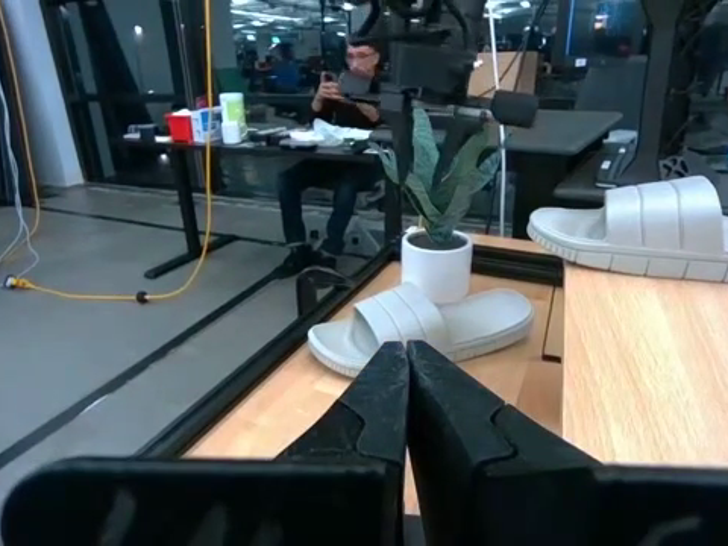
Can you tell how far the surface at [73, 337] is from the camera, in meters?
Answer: 2.349 m
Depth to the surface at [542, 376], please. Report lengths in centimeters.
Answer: 50.6 cm
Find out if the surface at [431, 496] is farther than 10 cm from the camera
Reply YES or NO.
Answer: NO
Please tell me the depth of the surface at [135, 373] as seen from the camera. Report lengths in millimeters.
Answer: 2072 mm
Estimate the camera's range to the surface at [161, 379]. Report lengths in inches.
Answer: 79.7 in
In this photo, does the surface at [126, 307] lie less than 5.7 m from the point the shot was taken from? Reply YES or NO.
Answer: YES
